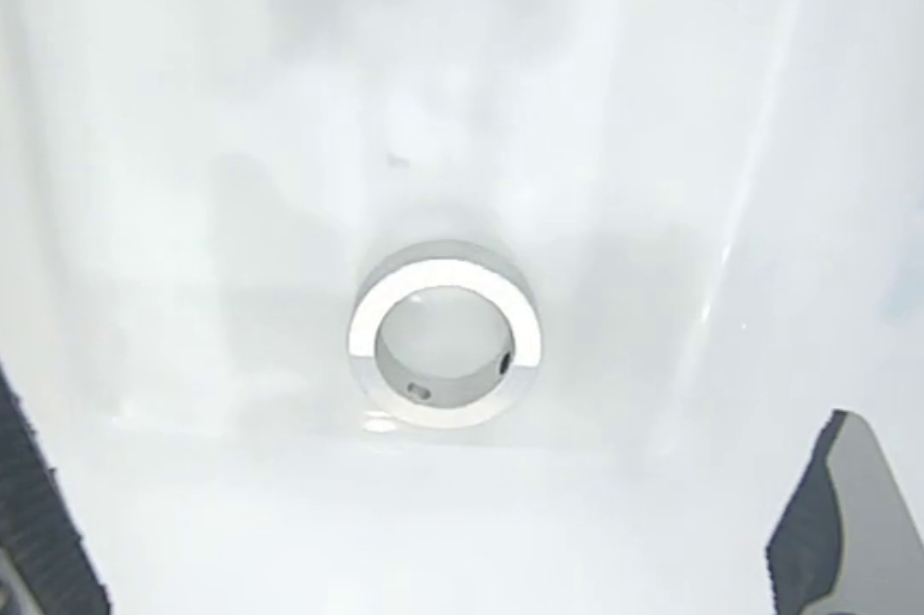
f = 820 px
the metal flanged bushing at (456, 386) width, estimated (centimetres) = 5
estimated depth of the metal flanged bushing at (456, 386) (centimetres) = 22
